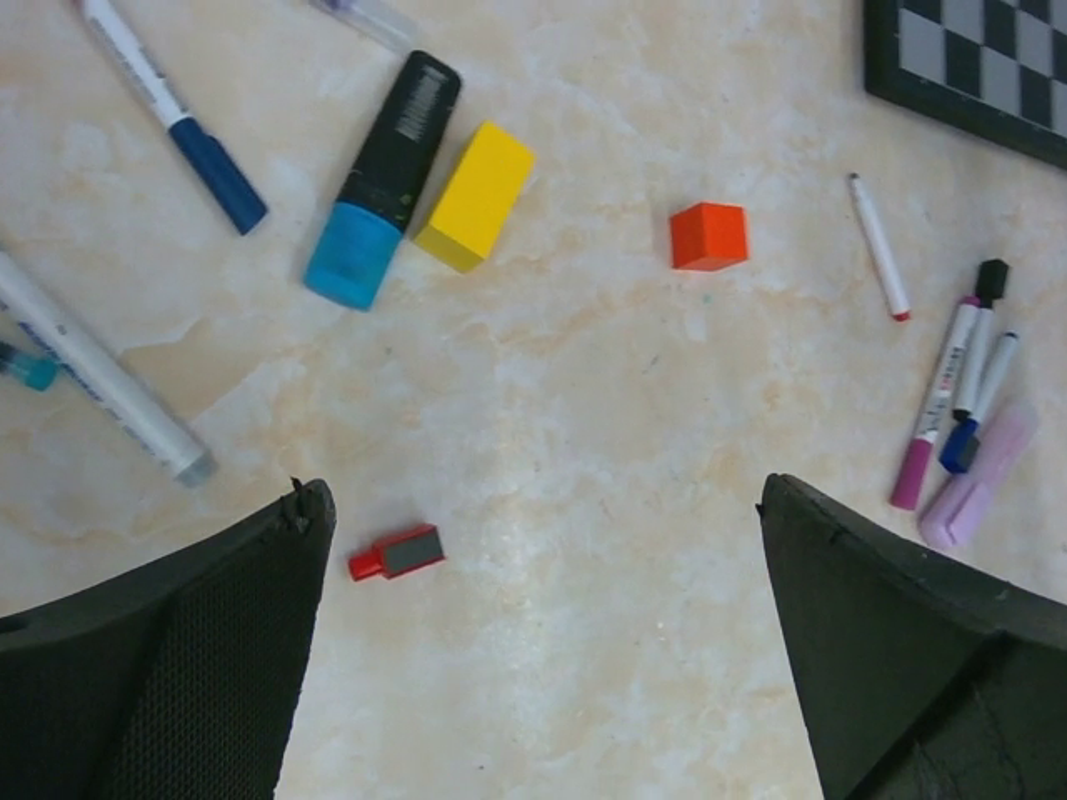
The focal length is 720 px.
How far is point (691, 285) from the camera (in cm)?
34.4
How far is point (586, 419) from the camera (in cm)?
31.3
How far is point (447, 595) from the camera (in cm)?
28.0
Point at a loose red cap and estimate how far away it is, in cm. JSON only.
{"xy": [395, 552], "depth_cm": 26.0}
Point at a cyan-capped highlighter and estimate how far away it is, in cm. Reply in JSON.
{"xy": [384, 179], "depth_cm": 26.5}
